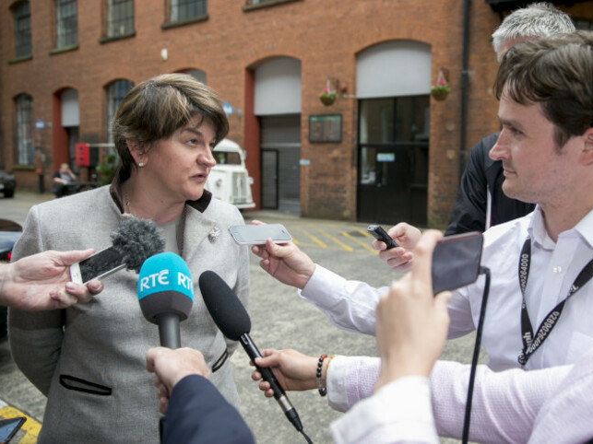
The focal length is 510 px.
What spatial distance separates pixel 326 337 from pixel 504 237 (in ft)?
10.9

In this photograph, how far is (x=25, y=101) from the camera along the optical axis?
22.5 meters

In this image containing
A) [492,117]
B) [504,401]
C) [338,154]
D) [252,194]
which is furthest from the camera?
[252,194]

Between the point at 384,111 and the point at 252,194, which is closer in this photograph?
the point at 384,111

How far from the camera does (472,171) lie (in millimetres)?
2638

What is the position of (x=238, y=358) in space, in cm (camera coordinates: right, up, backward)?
(-49, -116, -433)

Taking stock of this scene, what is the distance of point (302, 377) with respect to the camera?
4.85 ft

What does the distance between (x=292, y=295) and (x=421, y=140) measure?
7.24m

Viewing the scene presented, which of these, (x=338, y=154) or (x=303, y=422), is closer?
(x=303, y=422)

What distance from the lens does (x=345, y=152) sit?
13.1 metres

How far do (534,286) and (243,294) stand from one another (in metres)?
1.20

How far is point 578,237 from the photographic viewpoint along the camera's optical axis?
4.35 feet

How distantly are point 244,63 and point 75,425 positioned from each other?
45.6 feet

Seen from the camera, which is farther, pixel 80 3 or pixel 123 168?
pixel 80 3

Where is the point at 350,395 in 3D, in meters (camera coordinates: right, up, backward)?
(0.15, -0.48, -1.40)

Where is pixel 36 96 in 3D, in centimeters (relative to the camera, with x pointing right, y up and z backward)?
(-1093, 529, -2147)

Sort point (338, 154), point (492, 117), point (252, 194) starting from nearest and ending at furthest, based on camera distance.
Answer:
point (492, 117)
point (338, 154)
point (252, 194)

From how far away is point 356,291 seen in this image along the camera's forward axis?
1790mm

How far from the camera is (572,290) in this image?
50.3 inches

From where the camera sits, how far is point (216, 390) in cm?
99

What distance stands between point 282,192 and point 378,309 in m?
14.8

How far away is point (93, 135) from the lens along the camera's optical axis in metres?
19.3

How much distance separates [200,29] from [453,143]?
865 centimetres
